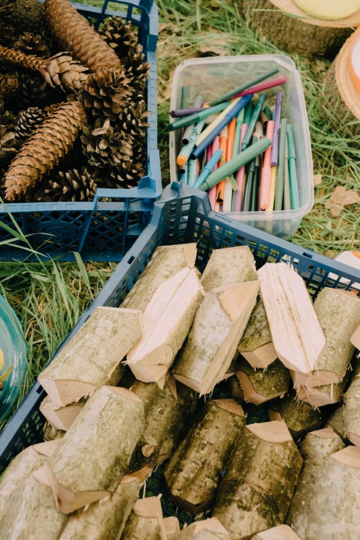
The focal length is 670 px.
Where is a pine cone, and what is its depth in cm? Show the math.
Pixel: (43, 149)
Endpoints: (6, 198), (80, 103)
Apparent span = sqrt((80 - 6)**2 + (198 - 103)**2) = 120 px
Physical span ~ 16.1 cm
Depth = focal length * physical span / apparent span = 670 * 16.1 / 120 = 89.9 cm
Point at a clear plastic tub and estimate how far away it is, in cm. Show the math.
Pixel: (293, 109)
Endpoints: (218, 57), (302, 216)
Apparent span = sqrt((302 - 218)**2 + (216 - 57)**2) = 180 px
Physical span ~ 30.6 cm
Depth = focal length * physical span / apparent span = 670 * 30.6 / 180 = 113.9 cm
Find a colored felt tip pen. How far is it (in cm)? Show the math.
Pixel: (243, 87)
Endpoints: (208, 104), (278, 68)
Apparent span = sqrt((278 - 208)**2 + (104 - 68)**2) = 79 px
Physical span ~ 13.2 cm
Depth = focal length * physical span / apparent span = 670 * 13.2 / 79 = 111.9 cm
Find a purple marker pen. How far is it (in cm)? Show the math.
Pixel: (276, 130)
Endpoints: (273, 166), (280, 91)
Apparent span = sqrt((280 - 273)**2 + (166 - 91)**2) = 75 px
Physical span ~ 12.1 cm
Depth = focal length * physical span / apparent span = 670 * 12.1 / 75 = 108.1 cm
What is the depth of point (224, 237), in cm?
91.9
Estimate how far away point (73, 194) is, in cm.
91.8
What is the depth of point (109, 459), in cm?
70.8
